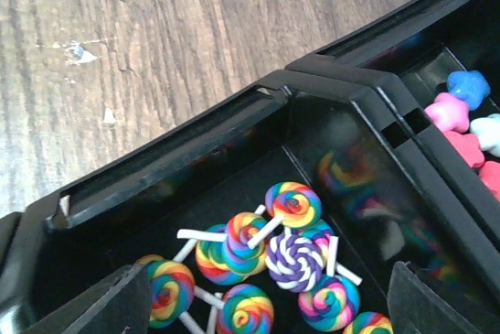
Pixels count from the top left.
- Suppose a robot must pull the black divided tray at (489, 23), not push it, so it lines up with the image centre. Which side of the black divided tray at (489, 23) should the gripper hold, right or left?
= left
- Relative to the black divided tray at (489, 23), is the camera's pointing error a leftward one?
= yes
